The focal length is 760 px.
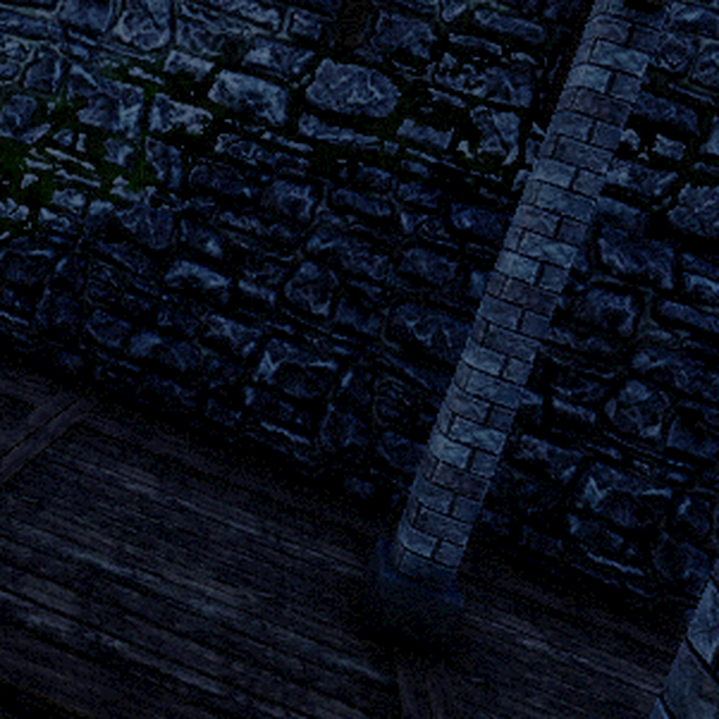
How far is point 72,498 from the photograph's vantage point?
5.18 metres

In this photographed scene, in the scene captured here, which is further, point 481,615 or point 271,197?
point 271,197

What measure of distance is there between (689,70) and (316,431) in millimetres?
4726

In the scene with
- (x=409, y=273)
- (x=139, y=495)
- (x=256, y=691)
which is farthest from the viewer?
(x=409, y=273)

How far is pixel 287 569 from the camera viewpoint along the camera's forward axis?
18.2 ft

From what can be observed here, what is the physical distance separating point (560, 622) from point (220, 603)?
9.74 ft

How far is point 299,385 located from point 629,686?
3.26m

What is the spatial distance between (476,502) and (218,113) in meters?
4.27

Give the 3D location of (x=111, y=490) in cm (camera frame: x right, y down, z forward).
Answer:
(-179, 91, 550)

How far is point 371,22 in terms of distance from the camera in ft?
22.7

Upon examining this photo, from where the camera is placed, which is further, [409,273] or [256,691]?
[409,273]

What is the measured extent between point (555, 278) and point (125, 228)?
4.26 meters

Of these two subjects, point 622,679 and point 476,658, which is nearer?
point 476,658

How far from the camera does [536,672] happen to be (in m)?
5.64

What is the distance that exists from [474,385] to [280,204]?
305 centimetres

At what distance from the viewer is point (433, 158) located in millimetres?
7194

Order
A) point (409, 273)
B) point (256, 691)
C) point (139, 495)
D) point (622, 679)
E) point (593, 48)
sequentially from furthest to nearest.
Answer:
point (409, 273), point (622, 679), point (139, 495), point (593, 48), point (256, 691)

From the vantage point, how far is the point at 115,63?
271 inches

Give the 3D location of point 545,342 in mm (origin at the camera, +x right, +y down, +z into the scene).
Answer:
(1610, -211, 7180)

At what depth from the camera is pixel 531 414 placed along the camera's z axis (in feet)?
23.6

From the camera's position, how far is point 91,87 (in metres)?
6.93

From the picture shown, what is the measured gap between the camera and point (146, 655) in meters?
4.06

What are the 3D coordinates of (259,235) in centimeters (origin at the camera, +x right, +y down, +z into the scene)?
(-97, -121, 718)
